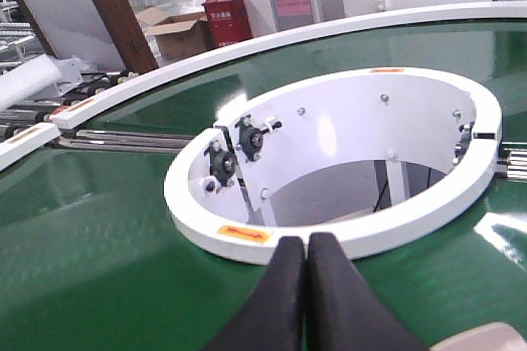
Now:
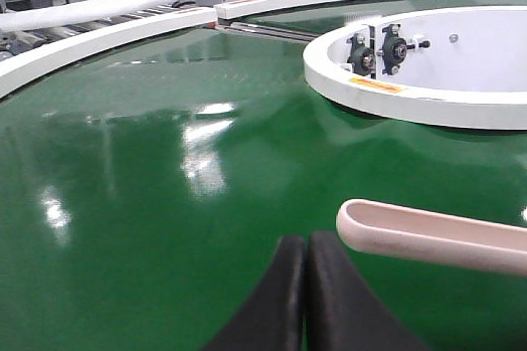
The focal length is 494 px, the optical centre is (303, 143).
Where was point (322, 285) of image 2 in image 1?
on the gripper
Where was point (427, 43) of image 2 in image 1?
[279, 123]
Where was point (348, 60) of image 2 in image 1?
[210, 171]
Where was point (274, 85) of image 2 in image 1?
[142, 235]
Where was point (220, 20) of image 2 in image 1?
[63, 131]
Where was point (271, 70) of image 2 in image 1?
[134, 210]
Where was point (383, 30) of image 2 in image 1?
[236, 125]
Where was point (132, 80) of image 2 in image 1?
out of view
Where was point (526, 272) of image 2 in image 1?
out of view
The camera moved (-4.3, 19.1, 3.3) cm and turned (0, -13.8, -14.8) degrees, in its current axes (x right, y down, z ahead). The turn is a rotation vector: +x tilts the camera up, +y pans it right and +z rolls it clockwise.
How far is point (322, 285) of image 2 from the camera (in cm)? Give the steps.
In image 1: it moves with the camera, so can't triangulate
Depth ≈ 9.2 cm
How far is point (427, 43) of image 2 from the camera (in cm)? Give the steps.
In image 1: (279, 123)
Lens distortion: small
Without the rotation = (279, 123) rotated by (0, 13.8, 14.8) degrees = (404, 133)
Disparity in y = 133 − 43 = 90 px
Pixels from centre = 133 − 143 = -10 px
Depth = (focal length × move down − pixels from centre × move ahead) ÷ disparity = (494 × 19.1 − (-10) × 3.3) ÷ 90 = (9435.4 − (-33)) ÷ 90 = 9468.4 ÷ 90 = 105.2 cm
